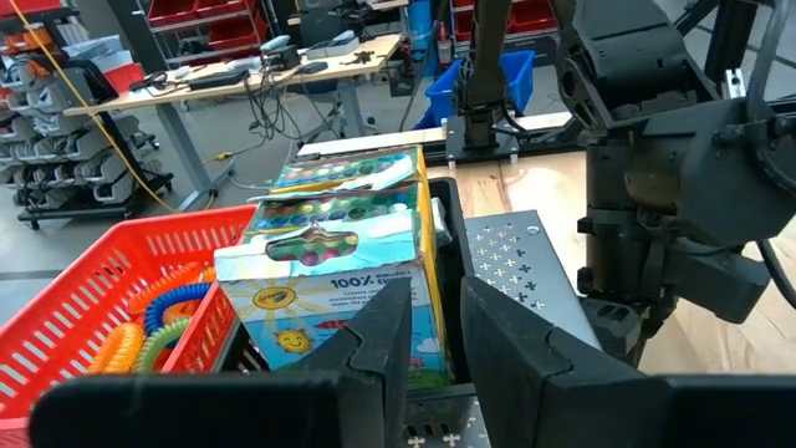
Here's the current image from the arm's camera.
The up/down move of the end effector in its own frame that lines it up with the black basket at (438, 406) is 5 cm down.
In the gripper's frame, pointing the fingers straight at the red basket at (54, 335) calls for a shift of 20 cm left and 8 cm down.
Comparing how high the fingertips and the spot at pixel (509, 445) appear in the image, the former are higher.
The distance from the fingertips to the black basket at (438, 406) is 6 cm.
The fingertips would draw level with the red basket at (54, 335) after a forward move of 9 cm.
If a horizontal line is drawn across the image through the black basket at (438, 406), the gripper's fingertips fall above it.
